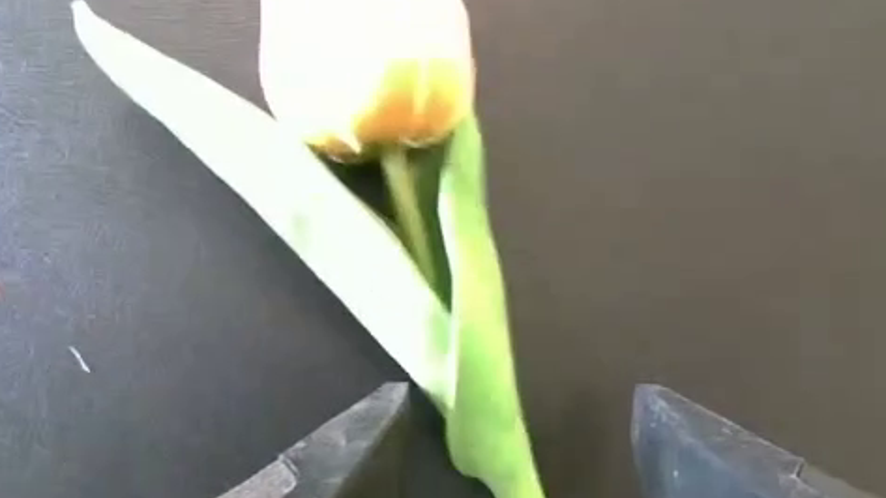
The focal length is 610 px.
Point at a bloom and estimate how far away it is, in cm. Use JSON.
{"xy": [368, 53], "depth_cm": 9.3}
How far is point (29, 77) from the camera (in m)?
0.111
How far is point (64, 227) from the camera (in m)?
0.110
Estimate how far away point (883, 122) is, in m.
0.148
